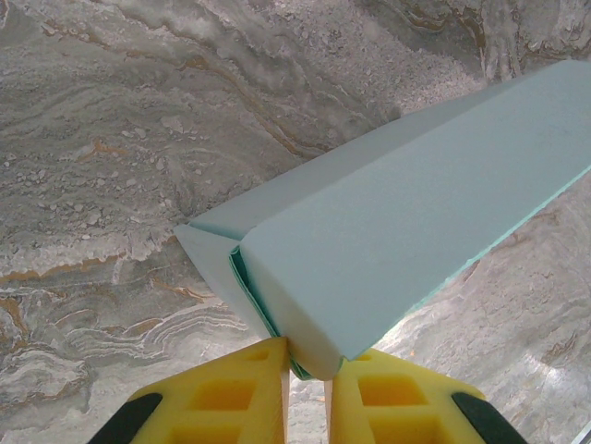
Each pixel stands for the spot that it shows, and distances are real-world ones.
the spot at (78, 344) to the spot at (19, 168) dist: 8.1 centimetres.
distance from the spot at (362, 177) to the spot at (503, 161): 3.9 centimetres.
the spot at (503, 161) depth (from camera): 9.7 centimetres.
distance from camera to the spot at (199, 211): 18.3 centimetres.
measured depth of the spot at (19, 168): 15.2 centimetres.
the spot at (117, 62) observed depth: 16.7 centimetres.
